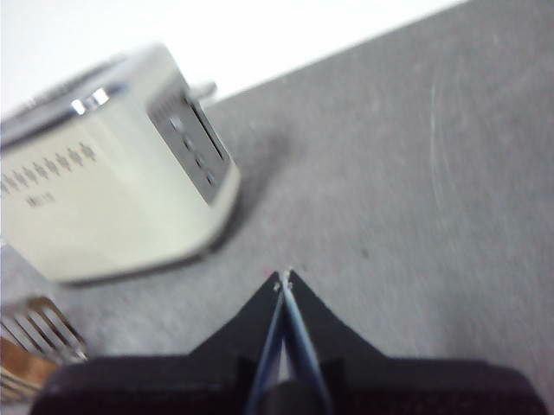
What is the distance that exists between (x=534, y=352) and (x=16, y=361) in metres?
0.359

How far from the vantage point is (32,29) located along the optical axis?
0.769 meters

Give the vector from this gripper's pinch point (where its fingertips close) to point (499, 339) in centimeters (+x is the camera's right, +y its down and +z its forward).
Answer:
(12.1, 4.6, 9.9)

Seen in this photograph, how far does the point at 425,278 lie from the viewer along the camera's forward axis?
10.74 inches

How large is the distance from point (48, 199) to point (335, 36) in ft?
1.867

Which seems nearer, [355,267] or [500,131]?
[355,267]

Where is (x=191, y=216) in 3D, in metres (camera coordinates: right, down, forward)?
(-0.088, 0.010, 0.371)

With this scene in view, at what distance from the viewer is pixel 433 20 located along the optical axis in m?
0.654

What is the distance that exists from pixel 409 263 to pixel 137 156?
0.235 m

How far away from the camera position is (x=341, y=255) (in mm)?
323

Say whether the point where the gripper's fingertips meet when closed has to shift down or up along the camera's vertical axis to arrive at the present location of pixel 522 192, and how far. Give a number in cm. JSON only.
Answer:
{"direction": "up", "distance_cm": 4.0}

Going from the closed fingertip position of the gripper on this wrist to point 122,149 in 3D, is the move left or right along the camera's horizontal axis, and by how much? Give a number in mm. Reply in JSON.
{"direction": "left", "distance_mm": 133}

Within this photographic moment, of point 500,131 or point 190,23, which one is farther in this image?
point 190,23

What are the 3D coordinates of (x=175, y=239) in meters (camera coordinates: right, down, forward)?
(-0.104, 0.032, 0.375)

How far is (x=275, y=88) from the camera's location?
2.373ft

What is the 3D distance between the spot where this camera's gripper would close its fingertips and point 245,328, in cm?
3.5

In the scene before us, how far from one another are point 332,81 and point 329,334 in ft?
1.951

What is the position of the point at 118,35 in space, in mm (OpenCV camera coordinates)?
(-321, -331, 761)

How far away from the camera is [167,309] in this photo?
1.190 ft

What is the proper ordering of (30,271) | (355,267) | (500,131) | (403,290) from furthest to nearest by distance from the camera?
(30,271), (500,131), (355,267), (403,290)

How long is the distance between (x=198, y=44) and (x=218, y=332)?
2.509 ft

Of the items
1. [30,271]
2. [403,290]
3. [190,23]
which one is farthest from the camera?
[190,23]

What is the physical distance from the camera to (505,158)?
0.331 metres

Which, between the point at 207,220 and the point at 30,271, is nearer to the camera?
the point at 207,220

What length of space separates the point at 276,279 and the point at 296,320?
2.4 cm

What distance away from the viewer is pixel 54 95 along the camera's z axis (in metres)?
0.397

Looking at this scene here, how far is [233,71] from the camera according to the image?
2.565ft
